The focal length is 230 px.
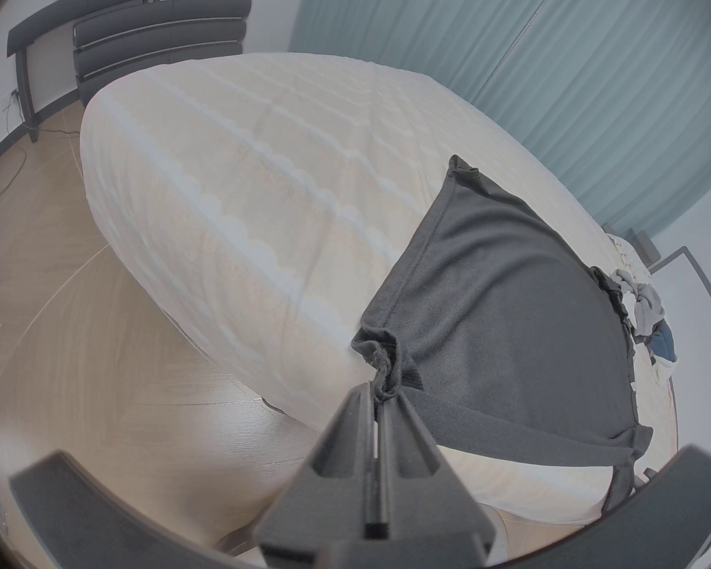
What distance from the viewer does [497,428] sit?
0.128 meters

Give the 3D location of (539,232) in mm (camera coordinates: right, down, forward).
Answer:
(305, -83, 301)

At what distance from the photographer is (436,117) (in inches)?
17.49

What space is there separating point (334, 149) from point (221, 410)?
529mm

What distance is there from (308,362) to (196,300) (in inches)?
4.21

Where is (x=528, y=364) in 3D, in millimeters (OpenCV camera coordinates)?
(156, 75, 168)

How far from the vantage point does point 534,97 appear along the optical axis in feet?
2.817

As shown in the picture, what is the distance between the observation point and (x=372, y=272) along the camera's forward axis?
16.3 cm

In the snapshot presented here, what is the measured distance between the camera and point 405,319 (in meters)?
0.147

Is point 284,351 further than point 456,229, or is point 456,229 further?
point 456,229

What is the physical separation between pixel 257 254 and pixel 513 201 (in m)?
0.362

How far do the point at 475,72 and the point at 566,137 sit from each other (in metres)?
0.718

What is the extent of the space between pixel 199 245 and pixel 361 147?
0.203 meters

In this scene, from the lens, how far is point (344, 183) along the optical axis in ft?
0.651

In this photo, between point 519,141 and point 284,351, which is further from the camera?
point 519,141

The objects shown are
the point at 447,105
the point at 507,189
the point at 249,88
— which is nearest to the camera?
the point at 249,88

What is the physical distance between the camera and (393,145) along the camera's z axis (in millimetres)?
273

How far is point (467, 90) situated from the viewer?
3.477ft

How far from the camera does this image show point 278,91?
0.840 ft

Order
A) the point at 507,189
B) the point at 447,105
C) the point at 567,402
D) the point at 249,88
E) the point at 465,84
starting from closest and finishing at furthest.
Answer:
the point at 567,402 < the point at 249,88 < the point at 507,189 < the point at 447,105 < the point at 465,84

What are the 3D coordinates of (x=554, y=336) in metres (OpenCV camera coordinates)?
(0.223, 0.063, 0.199)

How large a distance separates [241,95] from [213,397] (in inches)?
21.53

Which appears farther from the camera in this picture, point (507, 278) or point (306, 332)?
point (507, 278)
